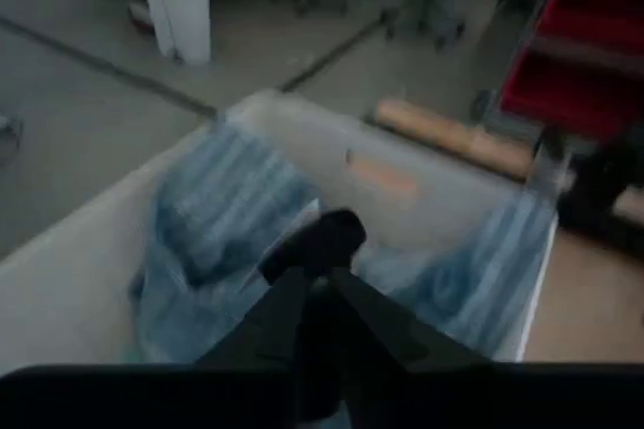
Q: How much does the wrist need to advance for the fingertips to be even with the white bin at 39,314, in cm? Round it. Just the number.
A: 13
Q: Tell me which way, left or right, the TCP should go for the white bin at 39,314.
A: left
